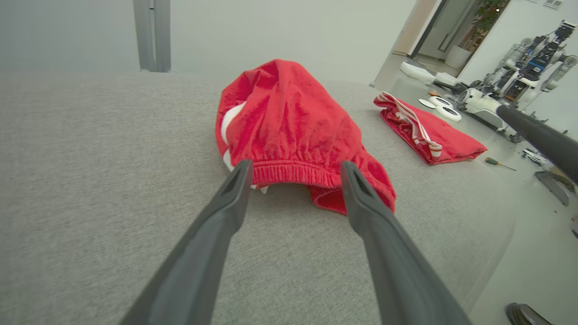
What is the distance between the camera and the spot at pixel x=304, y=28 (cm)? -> The depth is 75.9 centimetres.
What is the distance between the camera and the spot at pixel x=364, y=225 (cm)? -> The depth is 7.7 centimetres.
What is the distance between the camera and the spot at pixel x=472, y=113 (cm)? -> The depth is 212.0 centimetres.
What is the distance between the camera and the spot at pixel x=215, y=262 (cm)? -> The depth is 6.6 centimetres.
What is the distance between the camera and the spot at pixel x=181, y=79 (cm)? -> The depth is 34.9 centimetres.
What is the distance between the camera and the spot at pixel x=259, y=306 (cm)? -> The depth is 15.1 centimetres.
